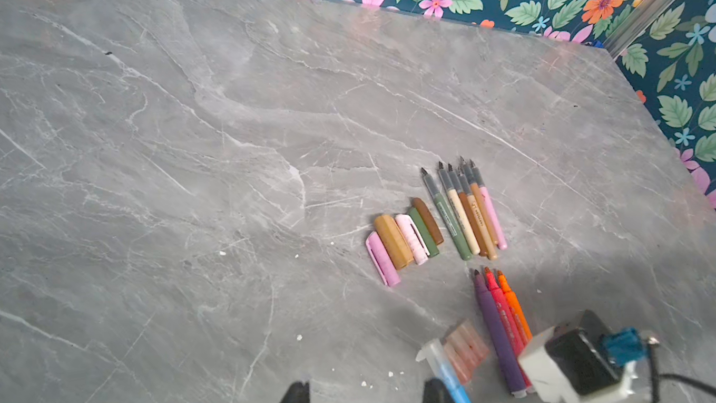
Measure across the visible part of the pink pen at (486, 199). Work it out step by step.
True span ~ 11.6 cm
Endpoints: (473, 162), (503, 249)
Apparent span = sqrt((503 - 473)**2 + (249 - 162)**2) = 92 px
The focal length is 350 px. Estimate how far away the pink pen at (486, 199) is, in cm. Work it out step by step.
Distance from the camera = focal length * true span / apparent span = 350 * 11.6 / 92 = 44.1 cm
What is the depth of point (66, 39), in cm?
40.2
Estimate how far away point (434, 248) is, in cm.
39.8
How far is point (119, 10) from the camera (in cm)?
44.5
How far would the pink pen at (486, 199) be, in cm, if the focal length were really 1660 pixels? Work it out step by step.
Distance from the camera = focal length * true span / apparent span = 1660 * 11.6 / 92 = 209.3 cm
